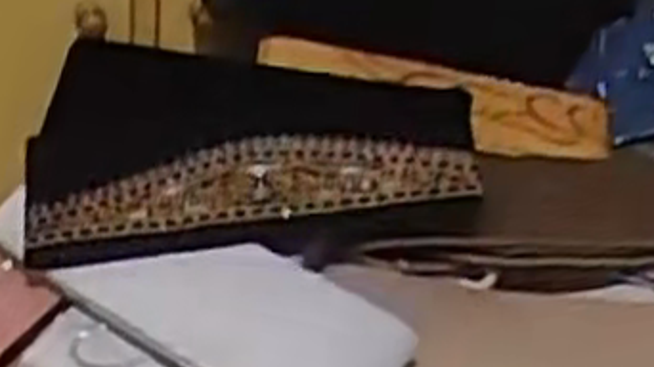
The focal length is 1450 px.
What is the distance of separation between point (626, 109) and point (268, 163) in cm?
34.4

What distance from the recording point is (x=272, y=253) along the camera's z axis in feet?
3.034

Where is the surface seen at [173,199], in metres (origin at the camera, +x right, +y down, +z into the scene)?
(-0.098, 0.010, 0.917)

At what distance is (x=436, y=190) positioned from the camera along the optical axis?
0.934 meters

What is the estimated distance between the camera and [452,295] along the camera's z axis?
95.4 centimetres

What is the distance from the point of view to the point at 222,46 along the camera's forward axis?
3.324 feet

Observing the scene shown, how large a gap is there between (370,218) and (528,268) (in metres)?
0.116

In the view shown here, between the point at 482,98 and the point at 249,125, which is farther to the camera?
the point at 482,98

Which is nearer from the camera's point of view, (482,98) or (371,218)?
(371,218)

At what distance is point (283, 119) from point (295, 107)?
0.041 ft

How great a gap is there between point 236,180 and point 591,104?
333 mm

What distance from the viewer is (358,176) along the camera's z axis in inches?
36.17

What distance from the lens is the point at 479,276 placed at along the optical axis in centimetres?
96.0

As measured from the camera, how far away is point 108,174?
938mm

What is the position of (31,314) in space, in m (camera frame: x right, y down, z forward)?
(-0.193, 0.086, 0.940)

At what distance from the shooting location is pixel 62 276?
0.913 metres

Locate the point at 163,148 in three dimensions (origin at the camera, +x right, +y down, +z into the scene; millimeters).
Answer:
(-107, -23, 950)

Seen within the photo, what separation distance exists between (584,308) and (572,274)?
33mm

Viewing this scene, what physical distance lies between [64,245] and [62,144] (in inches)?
2.56

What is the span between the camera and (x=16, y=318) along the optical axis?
37.09 inches

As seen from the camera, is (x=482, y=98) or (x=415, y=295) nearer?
(x=415, y=295)
